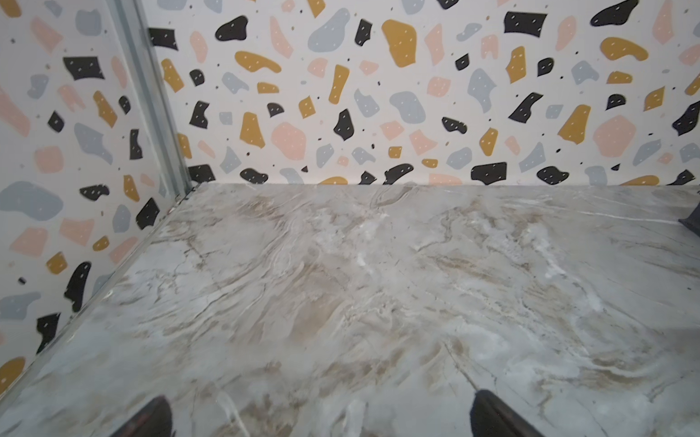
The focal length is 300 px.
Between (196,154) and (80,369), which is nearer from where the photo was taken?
(80,369)

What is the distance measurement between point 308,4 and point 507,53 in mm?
277

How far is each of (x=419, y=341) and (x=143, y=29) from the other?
19.82 inches

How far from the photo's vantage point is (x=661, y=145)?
511 mm

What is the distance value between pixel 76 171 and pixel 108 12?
202mm

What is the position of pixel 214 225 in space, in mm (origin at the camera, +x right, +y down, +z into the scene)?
(-183, 10, 392)

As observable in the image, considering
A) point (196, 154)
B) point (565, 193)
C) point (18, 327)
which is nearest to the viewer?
point (18, 327)

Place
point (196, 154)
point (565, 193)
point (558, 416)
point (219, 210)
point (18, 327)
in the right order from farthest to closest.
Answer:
point (196, 154) → point (565, 193) → point (219, 210) → point (18, 327) → point (558, 416)

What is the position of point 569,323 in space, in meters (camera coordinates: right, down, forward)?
(0.188, 0.086, 0.276)

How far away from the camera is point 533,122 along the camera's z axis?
1.617 ft

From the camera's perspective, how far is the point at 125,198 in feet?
1.301

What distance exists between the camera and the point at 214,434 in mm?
187

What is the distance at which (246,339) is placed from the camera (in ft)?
0.812

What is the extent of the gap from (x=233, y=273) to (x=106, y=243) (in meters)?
0.198

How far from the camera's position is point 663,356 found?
253 mm

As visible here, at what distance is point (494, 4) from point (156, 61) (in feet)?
1.527

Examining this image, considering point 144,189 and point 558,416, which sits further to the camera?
point 144,189

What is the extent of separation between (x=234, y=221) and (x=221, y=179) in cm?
16.5

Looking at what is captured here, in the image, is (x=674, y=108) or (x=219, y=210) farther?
(x=674, y=108)

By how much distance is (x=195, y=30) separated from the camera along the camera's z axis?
417mm

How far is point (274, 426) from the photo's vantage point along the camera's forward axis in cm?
19.3

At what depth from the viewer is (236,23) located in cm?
41.6

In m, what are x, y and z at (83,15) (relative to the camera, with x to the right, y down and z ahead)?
(-0.313, -0.223, 0.337)
